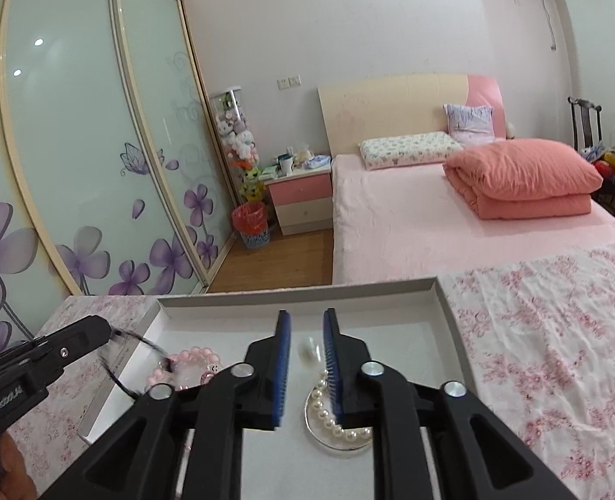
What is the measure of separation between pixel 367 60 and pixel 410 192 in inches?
47.71

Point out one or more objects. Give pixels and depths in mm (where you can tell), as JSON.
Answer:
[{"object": "shallow white tray", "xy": [299, 296], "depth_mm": 271}, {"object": "blurred chain", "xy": [150, 347]}, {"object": "silver bangle", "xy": [314, 430]}, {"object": "pink bead bracelet", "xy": [194, 358]}, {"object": "white pearl bracelet", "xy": [335, 428]}]

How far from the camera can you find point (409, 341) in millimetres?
221

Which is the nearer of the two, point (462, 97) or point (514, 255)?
point (514, 255)

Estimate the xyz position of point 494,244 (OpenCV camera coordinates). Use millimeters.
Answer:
(641, -20, 763)

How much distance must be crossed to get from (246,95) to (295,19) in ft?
2.467

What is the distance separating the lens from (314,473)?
0.460 feet

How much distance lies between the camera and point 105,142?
37.35 inches

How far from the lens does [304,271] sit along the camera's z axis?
5.347 feet

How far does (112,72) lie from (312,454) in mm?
1671

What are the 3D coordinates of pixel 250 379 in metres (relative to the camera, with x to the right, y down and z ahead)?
(-0.017, 0.039, 0.074)

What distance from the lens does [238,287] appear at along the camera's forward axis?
1.634 metres

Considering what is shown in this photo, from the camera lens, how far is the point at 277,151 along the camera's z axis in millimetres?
2066

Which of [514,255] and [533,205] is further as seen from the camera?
[533,205]

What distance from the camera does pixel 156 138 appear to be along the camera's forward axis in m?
1.303

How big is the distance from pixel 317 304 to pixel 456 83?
2.158 meters

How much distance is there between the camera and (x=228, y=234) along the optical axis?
6.924 feet

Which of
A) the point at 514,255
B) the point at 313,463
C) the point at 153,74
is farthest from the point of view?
the point at 153,74
